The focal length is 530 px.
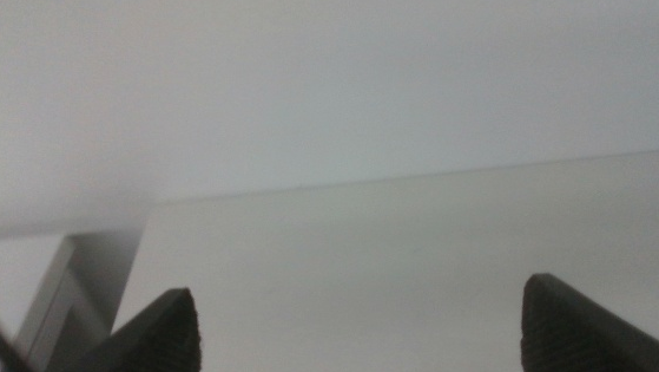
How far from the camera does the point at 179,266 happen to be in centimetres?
56.5

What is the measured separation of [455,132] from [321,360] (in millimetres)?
297

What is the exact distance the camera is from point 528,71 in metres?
0.559

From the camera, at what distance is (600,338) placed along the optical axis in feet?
0.282

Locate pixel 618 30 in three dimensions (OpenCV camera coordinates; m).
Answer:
(0.296, -0.160, 0.537)

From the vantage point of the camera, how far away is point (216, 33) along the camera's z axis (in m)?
0.529

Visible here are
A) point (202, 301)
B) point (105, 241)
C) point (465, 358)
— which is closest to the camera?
point (465, 358)

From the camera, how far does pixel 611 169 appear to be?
1.972 ft

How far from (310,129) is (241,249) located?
0.494 ft

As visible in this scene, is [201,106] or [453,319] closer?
[453,319]

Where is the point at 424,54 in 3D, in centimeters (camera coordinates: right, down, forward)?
(9.8, -13.5, 54.5)

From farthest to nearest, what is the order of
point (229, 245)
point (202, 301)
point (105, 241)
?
point (105, 241) → point (229, 245) → point (202, 301)

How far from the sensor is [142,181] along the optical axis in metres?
0.629

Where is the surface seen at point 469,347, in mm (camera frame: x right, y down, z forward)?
(117, 134, 440)

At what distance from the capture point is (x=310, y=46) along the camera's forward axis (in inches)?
21.16

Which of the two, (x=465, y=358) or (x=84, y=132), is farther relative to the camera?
(x=84, y=132)

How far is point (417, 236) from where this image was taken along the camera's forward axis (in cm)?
55.2

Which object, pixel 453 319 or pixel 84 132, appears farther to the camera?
pixel 84 132

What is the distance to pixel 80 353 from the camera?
2.045 ft

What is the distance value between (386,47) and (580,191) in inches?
10.48

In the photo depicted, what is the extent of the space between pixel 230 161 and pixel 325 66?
0.158m

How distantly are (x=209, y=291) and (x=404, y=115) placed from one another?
0.276 m

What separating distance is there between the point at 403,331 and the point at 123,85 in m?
0.370
